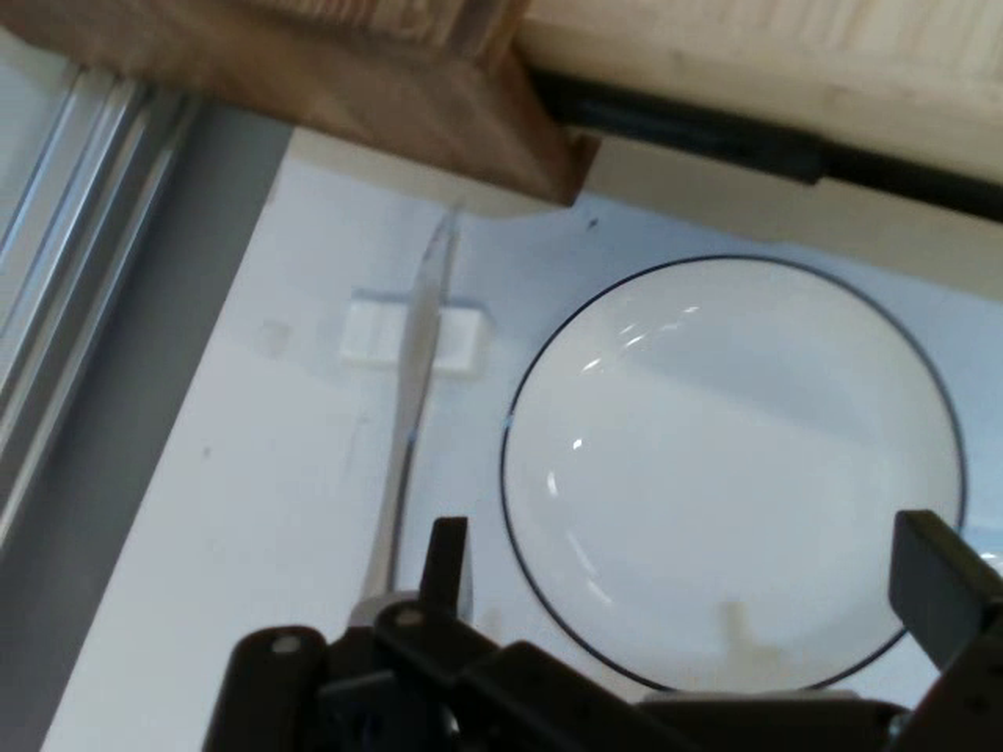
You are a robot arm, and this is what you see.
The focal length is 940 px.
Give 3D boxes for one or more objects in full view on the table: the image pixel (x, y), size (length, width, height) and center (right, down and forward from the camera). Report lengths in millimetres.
white plate: [707, 469]; [178, 171, 27]; [90, 40, 401] mm

